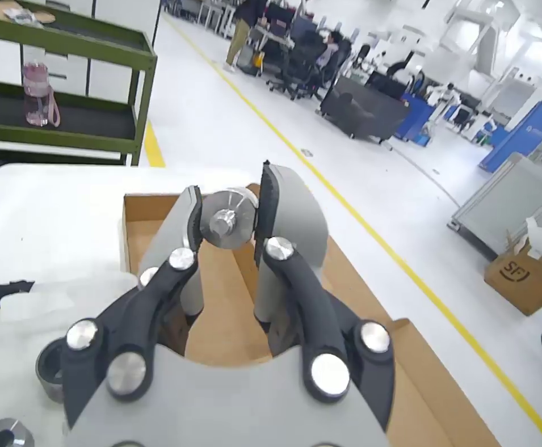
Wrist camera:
what is distance of the stud at column 226, row 227 to the camera
Give it in feet.
Maybe 0.4ft.
Would you say the spot at pixel column 473, row 383 or the spot at pixel column 96, row 239 is farther from the camera?
The spot at pixel column 473, row 383 is the farther one.
what depth is the spot at pixel column 240, row 72 at
Give it in feet.
12.2ft or so.
distance camera the spot at pixel column 76, row 233
Give it in feet.
Roughly 1.5ft from the viewpoint.
Using depth, how far is the spot at pixel column 310, row 133 from the stud at column 226, row 227? Give it in feet.
They're about 9.8ft apart.
What's the straight distance from the spot at pixel column 499, row 5 over to the spot at pixel column 76, row 233? Give it in feet.
I get 20.7ft.
